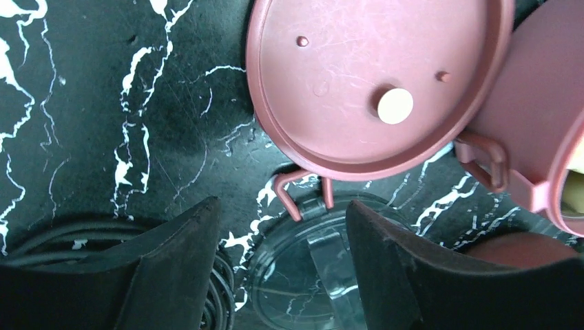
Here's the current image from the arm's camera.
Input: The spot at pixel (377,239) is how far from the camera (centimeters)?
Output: It's 9.6 centimeters away.
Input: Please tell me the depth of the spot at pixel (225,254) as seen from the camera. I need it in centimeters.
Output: 21.9 centimeters, roughly.
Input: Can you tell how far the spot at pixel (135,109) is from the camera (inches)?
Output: It's about 6.1 inches away.
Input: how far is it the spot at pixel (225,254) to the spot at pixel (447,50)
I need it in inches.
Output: Looks like 7.7 inches.
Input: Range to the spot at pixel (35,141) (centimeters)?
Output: I'd estimate 15.1 centimeters.
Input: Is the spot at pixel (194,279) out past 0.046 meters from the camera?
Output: Yes.
